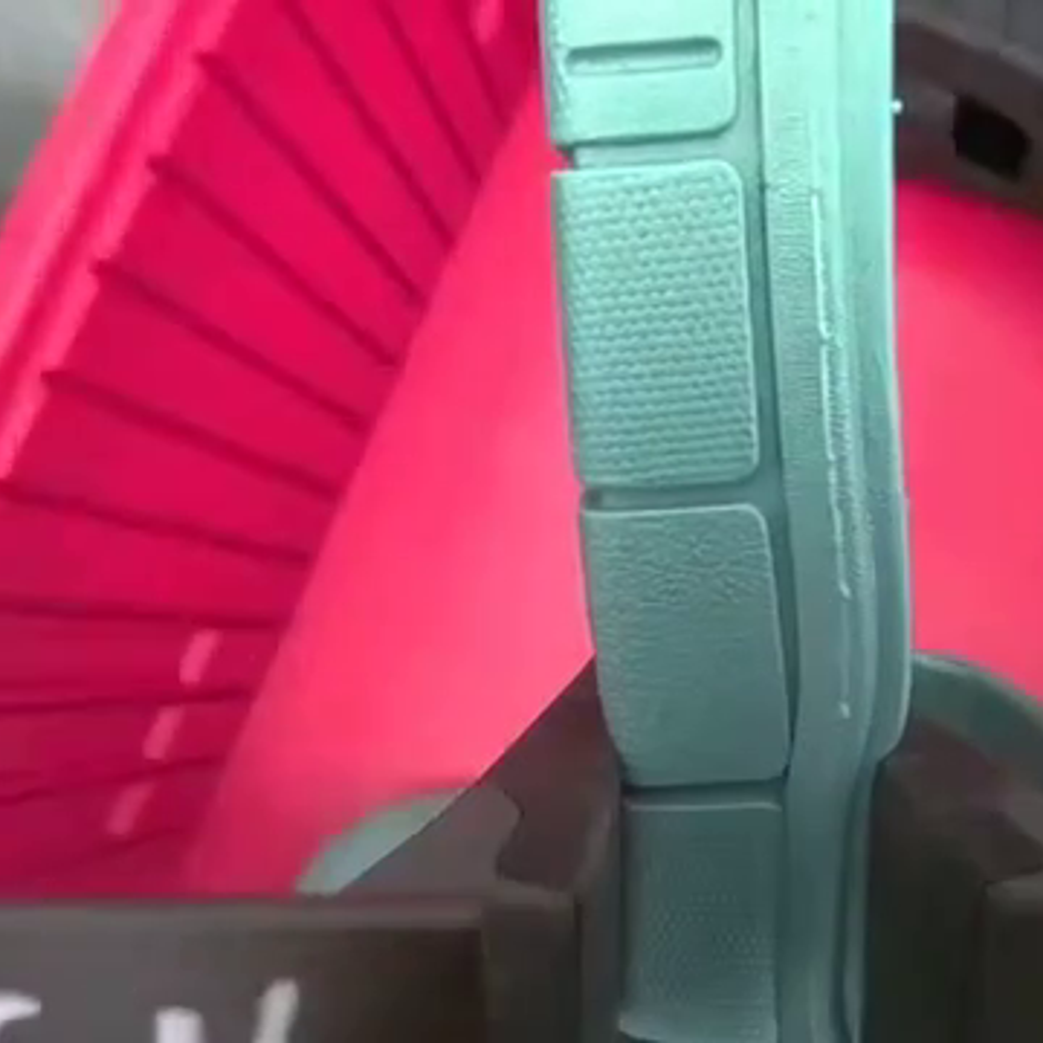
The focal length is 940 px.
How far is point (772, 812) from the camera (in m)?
0.082
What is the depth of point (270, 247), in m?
0.306
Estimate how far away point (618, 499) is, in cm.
7.9
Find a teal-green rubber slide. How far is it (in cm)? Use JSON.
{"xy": [717, 97], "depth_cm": 7.3}
